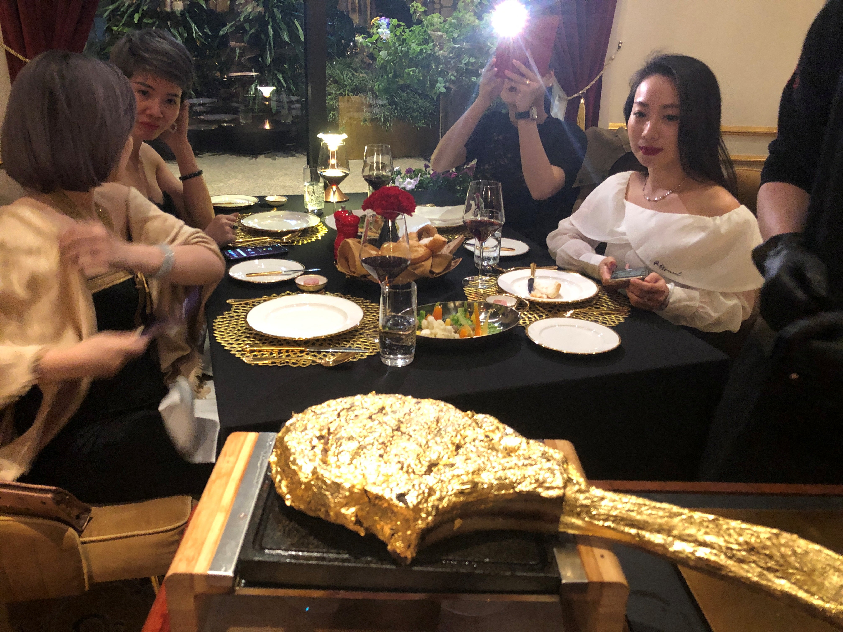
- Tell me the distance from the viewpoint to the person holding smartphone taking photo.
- Roughly 1.980 metres
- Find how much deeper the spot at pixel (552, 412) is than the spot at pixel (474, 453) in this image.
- Roughly 0.318 metres
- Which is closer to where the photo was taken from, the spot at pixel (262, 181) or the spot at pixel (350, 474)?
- The spot at pixel (350, 474)
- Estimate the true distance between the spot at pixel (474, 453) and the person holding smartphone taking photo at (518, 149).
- Roughly 1.459 metres
